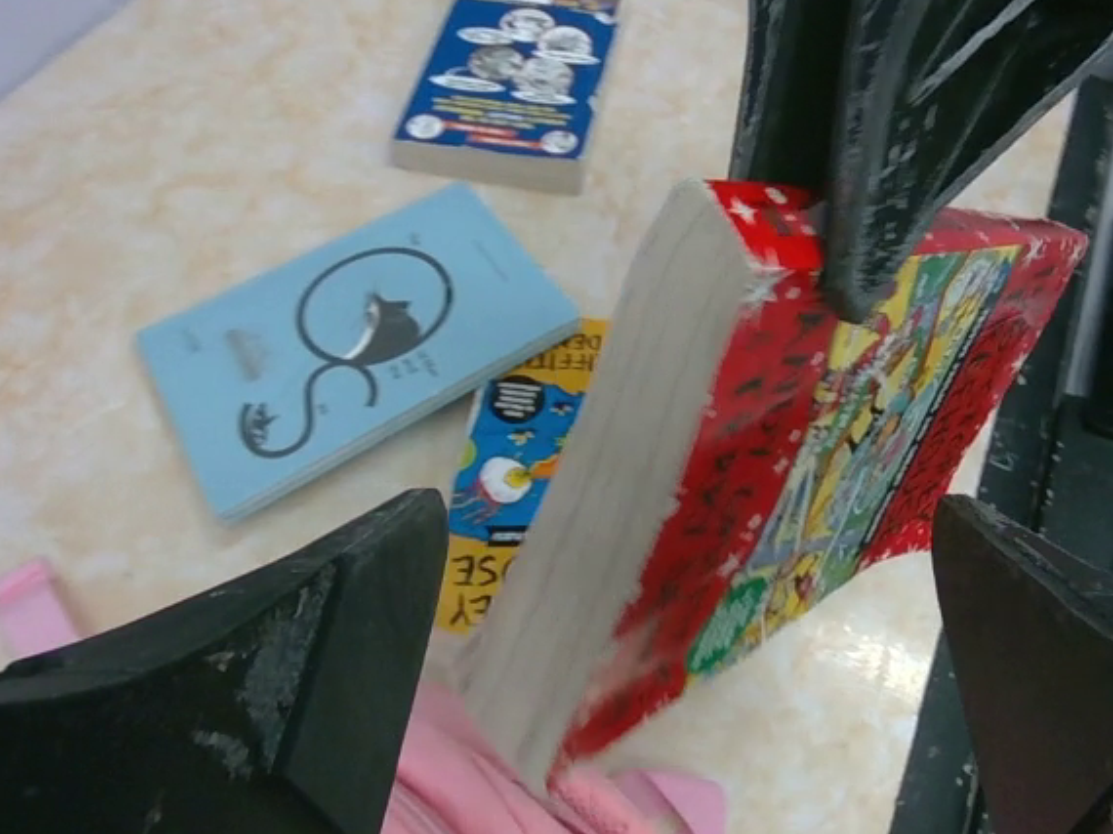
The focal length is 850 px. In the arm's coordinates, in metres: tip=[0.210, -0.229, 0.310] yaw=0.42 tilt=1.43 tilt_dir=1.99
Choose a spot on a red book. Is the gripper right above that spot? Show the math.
Red book: pixel (797, 448)
Where the gripper would land: (681, 517)
Offset right in the image ~ 0.025 m
Offset up in the image ~ 0.025 m
Image right, in the arm's axes = (cos(yaw), sin(yaw)) = (cos(0.42), sin(0.42)) = (0.913, 0.408)
Image up, in the arm's axes = (-sin(yaw), cos(yaw)) = (-0.408, 0.913)
Move = offset right * image right + offset up * image up = 0.025 * (0.913, 0.408) + 0.025 * (-0.408, 0.913) = (0.013, 0.033) m
Goal = tip + move = (0.210, -0.229) + (0.013, 0.033) = (0.223, -0.196) m
Distance to move = sqrt(0.013**2 + 0.033**2) = 0.035 m
Lined up (within 0.02 m)? 0.035 >= 0.02, so no
